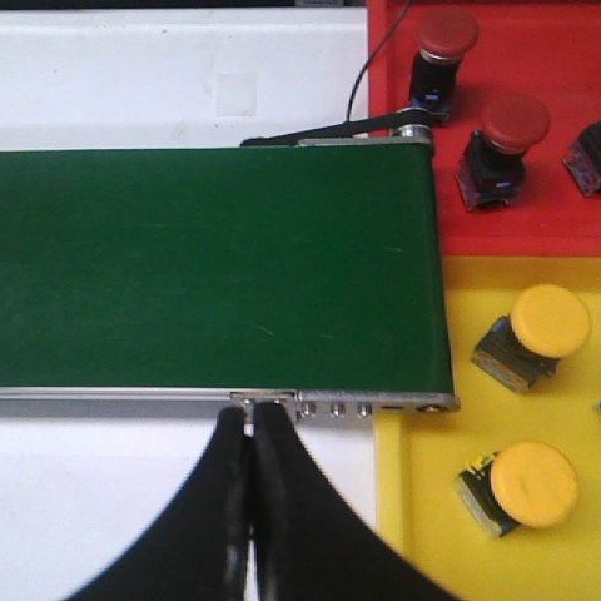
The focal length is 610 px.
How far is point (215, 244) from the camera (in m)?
0.344
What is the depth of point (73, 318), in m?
0.332
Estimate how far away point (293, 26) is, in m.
0.497
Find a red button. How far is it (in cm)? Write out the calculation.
Position in the image: (513, 118)
Edges: (494, 143), (536, 100)
Size in pixels = sqrt((536 - 494)^2 + (143 - 100)^2) = 60 px
True size ≈ 3.5 cm
Distance = focal length * true size / size in pixels = 610 * 3.5 / 60 = 35.6 cm
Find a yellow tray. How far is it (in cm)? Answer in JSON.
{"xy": [595, 557], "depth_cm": 33.0}
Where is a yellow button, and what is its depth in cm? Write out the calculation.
Position in the image: (550, 319)
Edges: (535, 352), (566, 289)
Size in pixels = sqrt((566 - 535)^2 + (352 - 289)^2) = 70 px
True size ≈ 3.7 cm
Distance = focal length * true size / size in pixels = 610 * 3.7 / 70 = 32.2 cm
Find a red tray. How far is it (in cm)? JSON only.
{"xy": [561, 53], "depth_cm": 46.4}
